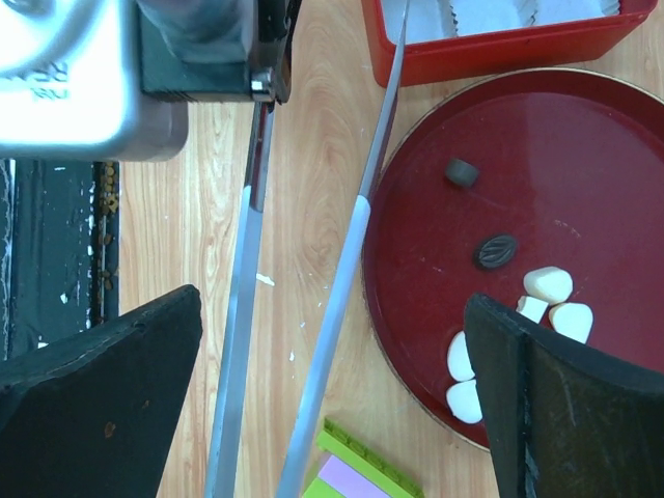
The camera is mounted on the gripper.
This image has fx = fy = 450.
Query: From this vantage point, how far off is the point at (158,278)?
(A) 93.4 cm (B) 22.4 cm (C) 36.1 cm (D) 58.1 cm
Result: C
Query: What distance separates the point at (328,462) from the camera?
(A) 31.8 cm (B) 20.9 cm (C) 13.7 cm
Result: A
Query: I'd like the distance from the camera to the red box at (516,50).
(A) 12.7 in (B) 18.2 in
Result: A
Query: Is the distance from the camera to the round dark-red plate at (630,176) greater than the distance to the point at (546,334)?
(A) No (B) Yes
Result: B
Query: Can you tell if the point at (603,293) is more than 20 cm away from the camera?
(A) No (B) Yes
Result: B
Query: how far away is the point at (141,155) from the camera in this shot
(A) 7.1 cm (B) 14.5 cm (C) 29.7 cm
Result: A
